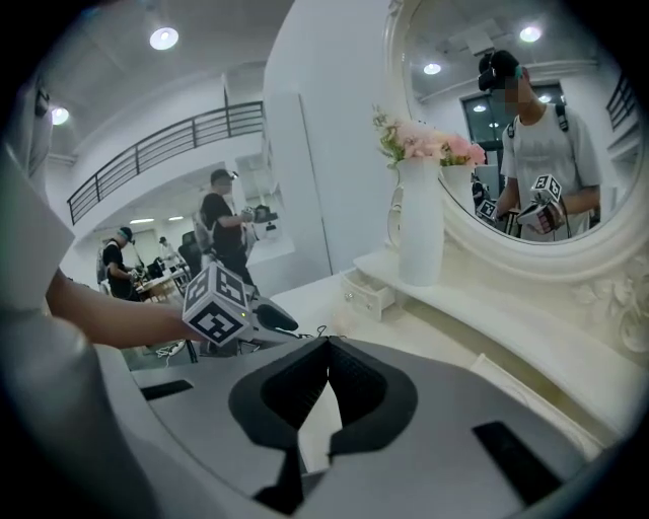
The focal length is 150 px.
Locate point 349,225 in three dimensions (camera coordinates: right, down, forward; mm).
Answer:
(103, -180, 746)

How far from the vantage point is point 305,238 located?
3.552 feet

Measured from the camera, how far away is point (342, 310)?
1.274ft

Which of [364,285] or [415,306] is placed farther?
[364,285]

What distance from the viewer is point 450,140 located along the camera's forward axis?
17.2cm

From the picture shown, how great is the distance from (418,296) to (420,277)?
3.9cm

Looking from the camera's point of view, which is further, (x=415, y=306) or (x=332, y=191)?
(x=332, y=191)

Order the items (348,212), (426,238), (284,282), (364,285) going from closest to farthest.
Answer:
(426,238) < (364,285) < (348,212) < (284,282)

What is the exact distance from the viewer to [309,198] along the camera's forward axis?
1004 millimetres

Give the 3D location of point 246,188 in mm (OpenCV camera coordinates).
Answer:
(-1661, -1498, 2724)

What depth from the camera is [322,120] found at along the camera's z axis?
24.57 inches

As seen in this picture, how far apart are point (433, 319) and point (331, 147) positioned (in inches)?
32.06

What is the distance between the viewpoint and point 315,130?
2.400 feet

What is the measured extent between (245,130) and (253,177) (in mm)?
1035

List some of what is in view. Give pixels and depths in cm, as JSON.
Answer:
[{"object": "vase", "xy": [422, 222], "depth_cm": 24.8}]

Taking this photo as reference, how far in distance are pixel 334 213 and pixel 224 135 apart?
3.352 metres

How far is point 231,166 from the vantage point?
2.468 metres

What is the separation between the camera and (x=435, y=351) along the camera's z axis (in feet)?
0.739
